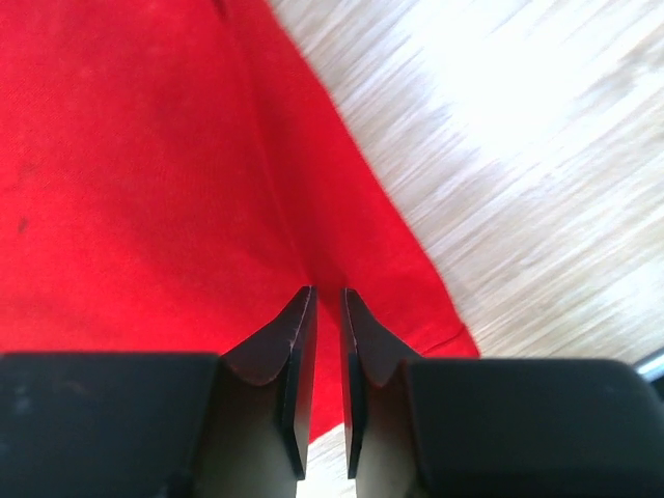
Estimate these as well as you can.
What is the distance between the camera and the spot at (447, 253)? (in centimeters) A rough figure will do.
16 centimeters
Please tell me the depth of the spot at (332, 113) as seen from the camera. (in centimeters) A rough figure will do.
14 centimeters
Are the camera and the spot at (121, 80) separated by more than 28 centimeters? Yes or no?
No
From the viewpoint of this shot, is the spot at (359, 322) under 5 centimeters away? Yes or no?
No
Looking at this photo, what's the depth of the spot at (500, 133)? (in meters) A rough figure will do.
0.14 meters
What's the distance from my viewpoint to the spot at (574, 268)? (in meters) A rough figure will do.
0.16 meters
